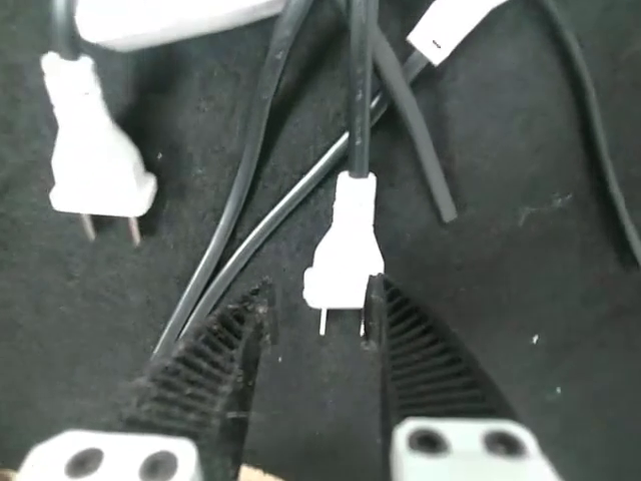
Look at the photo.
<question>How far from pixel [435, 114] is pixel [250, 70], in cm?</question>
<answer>4.8 cm</answer>
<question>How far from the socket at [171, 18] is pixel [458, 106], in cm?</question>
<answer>7.0 cm</answer>
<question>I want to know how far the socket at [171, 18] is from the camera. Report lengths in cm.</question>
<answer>9.4 cm</answer>
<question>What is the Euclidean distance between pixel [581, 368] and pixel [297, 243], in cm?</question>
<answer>10.3 cm</answer>
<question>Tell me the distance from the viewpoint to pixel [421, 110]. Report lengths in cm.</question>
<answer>11.7 cm</answer>
